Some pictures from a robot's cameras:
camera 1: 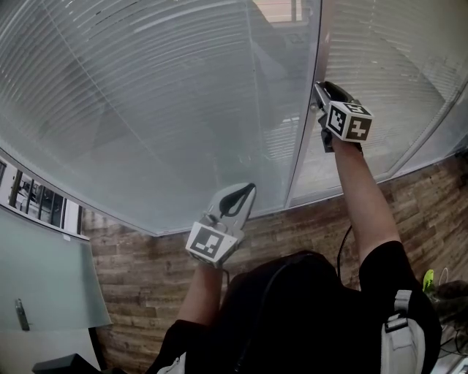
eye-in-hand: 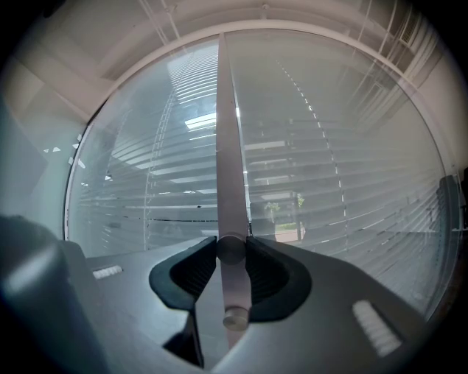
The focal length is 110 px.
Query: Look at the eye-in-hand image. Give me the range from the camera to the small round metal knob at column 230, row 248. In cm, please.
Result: 10.2
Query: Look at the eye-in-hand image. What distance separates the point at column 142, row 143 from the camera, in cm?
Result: 22.0
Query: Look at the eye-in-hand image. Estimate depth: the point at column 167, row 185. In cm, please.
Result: 18.4
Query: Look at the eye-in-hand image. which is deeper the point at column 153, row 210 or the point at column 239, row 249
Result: point at column 153, row 210
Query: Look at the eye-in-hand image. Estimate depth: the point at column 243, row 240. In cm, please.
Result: 10.2
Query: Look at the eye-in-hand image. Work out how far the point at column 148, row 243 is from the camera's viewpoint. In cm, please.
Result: 16.7
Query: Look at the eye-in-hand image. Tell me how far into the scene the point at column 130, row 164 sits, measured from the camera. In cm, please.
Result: 21.3
